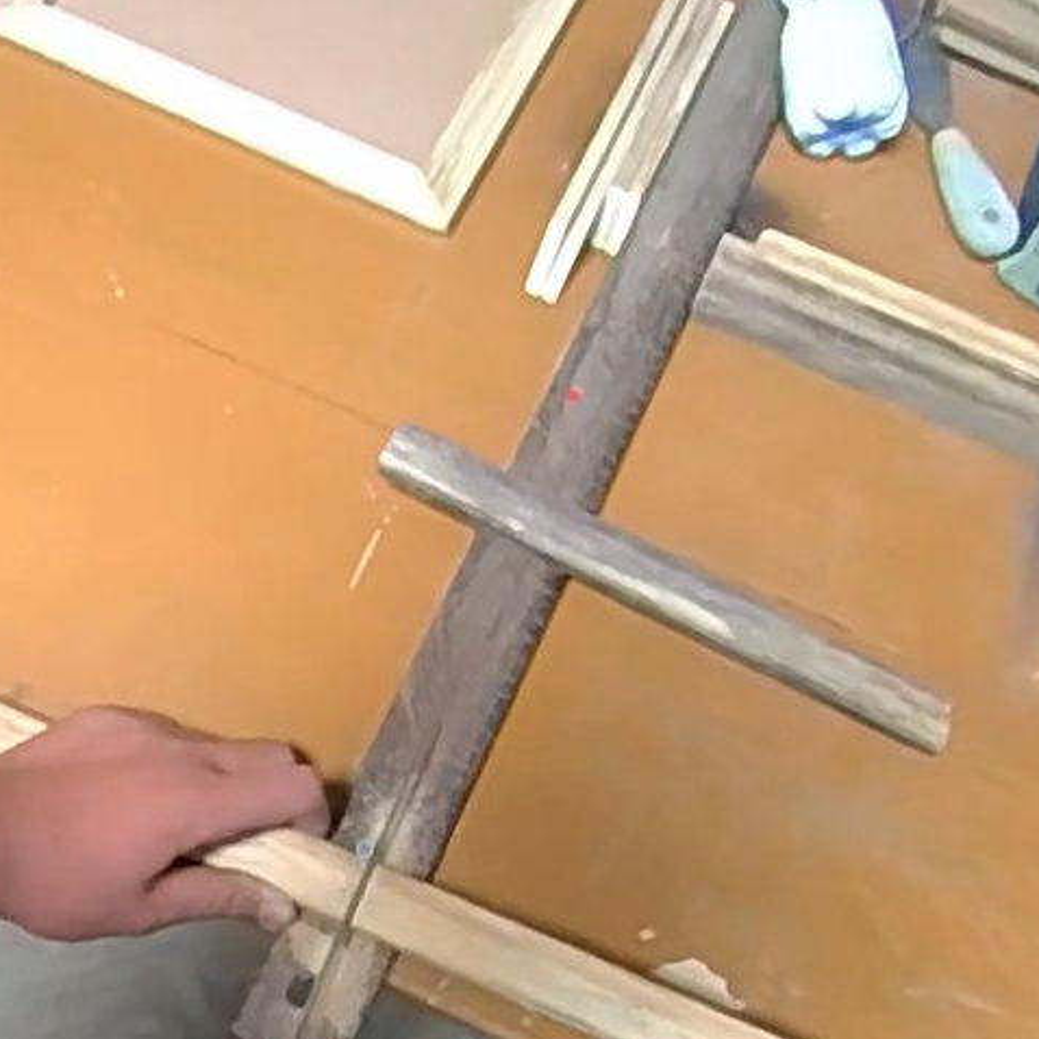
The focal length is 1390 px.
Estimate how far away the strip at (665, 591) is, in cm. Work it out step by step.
Opposite edges: (382, 448), (948, 731)
Real size ~ 30.6 cm
Size in pixels = sqrt((948 - 382)**2 + (731 - 448)**2) = 633 px
Distance from the camera = focal length * real size / size in pixels = 1390 * 30.6 / 633 = 67.2 cm
